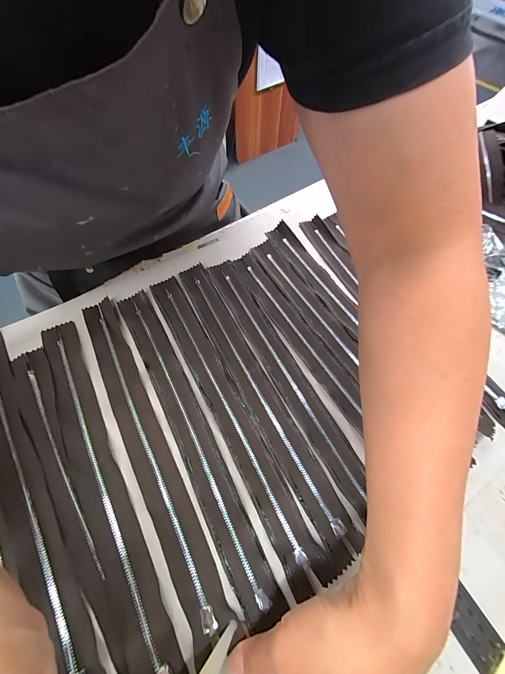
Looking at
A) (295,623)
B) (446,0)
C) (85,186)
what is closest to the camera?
(446,0)

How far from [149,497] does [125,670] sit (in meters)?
0.10

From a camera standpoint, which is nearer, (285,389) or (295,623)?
(295,623)

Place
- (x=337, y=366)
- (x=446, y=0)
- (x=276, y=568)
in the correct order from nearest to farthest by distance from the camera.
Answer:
(x=446, y=0)
(x=276, y=568)
(x=337, y=366)

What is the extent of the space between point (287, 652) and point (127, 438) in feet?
0.59

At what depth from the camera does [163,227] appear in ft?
1.00

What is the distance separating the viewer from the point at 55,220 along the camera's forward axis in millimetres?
196

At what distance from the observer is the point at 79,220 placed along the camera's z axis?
20.5cm

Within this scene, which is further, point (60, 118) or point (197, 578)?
point (197, 578)

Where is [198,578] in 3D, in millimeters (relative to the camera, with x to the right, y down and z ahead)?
(-41, 181, 200)

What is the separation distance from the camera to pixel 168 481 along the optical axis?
0.748ft

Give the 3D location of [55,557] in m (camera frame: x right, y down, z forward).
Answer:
(-0.148, 0.166, 0.200)

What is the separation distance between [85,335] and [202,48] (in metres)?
0.25

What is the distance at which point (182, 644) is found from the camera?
186mm

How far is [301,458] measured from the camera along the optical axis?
0.24 metres

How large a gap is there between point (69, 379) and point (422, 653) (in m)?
0.30

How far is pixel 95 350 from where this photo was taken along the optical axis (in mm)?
270

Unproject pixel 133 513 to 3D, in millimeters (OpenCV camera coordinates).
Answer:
(-97, 144, 217)

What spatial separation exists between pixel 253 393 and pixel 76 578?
0.626 feet

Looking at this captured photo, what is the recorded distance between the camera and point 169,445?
241 millimetres

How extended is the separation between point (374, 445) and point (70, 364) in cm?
27.5

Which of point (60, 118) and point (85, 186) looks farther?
point (85, 186)

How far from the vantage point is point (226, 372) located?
27.3 centimetres
